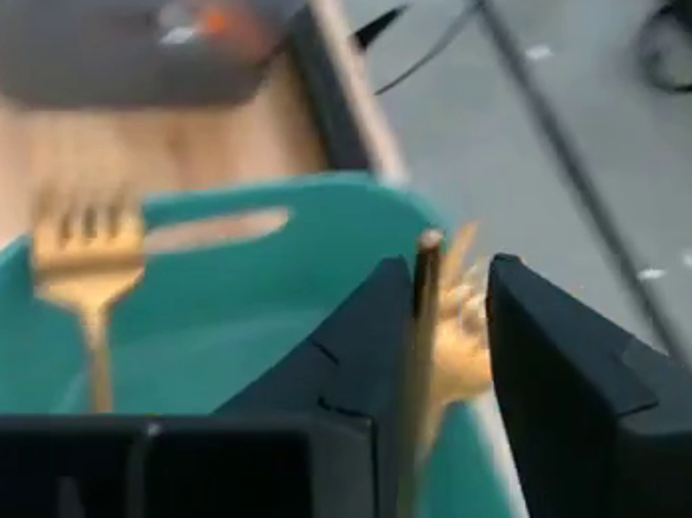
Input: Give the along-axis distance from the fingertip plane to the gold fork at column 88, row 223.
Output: approx. 6.4 centimetres
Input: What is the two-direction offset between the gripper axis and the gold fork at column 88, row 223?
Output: 9.5 centimetres left and 2.0 centimetres down
